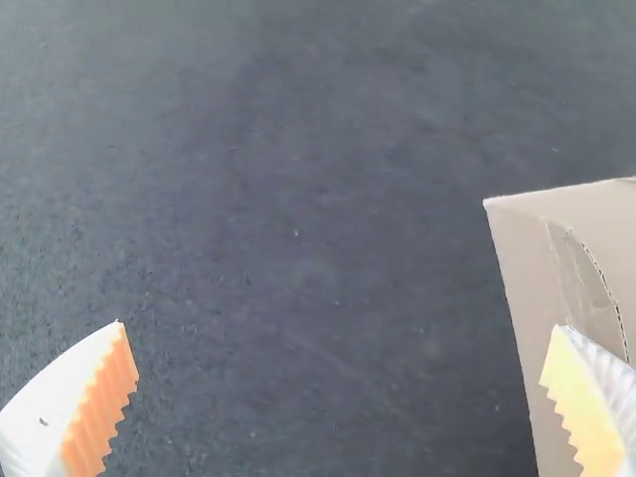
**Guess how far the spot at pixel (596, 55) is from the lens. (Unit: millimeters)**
It's roughly 428 mm from the lens.

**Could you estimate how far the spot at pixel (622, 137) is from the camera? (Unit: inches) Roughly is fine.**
I'd estimate 15 in.

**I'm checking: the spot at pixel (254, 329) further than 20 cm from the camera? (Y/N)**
Y.

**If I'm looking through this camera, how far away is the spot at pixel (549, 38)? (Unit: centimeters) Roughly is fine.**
Around 43 cm.

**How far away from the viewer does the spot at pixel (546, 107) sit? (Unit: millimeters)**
385 mm from the camera.

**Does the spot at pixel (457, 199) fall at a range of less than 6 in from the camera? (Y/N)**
N.

